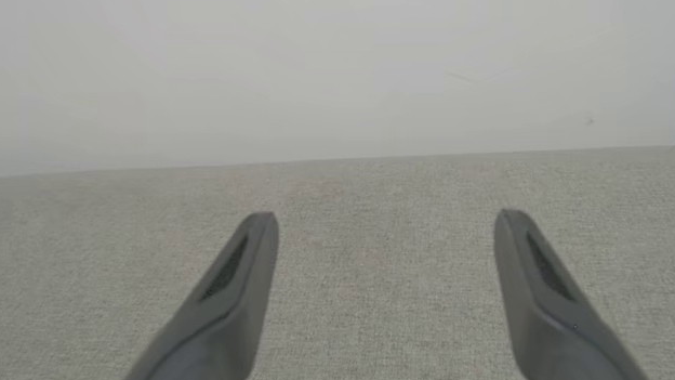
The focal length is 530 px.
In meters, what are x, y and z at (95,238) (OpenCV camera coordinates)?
(-0.177, 0.035, 0.411)

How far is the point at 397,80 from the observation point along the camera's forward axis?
604 mm

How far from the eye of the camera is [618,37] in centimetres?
54.1

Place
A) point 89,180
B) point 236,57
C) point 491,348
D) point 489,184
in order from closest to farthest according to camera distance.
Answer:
point 491,348, point 489,184, point 89,180, point 236,57

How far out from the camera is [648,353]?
0.835 feet

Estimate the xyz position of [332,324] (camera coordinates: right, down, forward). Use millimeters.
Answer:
(-2, 72, 299)

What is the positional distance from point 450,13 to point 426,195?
0.832ft

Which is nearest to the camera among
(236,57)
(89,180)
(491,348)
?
(491,348)

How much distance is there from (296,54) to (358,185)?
23.9cm

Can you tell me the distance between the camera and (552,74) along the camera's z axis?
1.885 feet

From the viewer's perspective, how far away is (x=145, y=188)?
0.480 meters

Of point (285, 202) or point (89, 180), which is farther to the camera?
point (89, 180)

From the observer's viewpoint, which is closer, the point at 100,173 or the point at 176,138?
the point at 100,173

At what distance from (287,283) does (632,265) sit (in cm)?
20.3

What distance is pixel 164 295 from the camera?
34.1 cm

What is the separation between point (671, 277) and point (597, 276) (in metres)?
0.040

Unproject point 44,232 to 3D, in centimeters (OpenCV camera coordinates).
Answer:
(-22.6, 3.2, 43.3)

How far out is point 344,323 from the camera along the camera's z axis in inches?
11.74

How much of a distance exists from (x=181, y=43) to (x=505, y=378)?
511mm

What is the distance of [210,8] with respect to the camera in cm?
58.8

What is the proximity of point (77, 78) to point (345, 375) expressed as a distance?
1.807 ft

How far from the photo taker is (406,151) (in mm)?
650

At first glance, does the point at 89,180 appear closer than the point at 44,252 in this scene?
No
